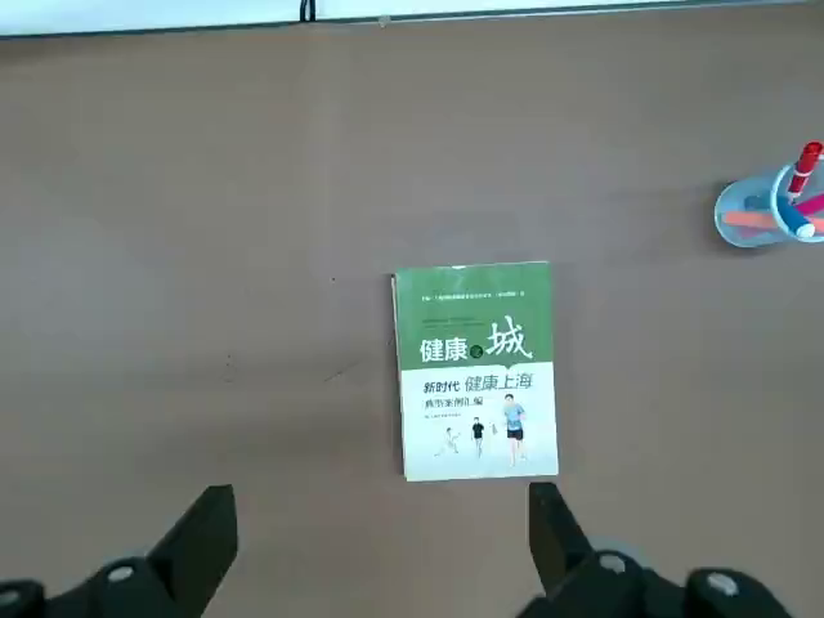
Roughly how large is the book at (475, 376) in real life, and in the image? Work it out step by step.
Actual size ≈ 23.9 cm
Endpoints: (471, 265), (480, 476)
Size in the image = sqrt((480 - 471)^2 + (476 - 265)^2) = 211 px
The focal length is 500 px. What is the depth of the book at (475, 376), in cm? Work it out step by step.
Distance = focal length * actual size / size in the image = 500 * 23.9 / 211 = 56.6 cm
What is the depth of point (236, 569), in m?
0.600
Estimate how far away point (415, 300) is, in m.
0.557
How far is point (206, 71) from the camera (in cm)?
58.5
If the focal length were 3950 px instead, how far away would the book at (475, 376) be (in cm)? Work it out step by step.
Distance = focal length * actual size / size in the image = 3950 * 23.9 / 211 = 447.4 cm
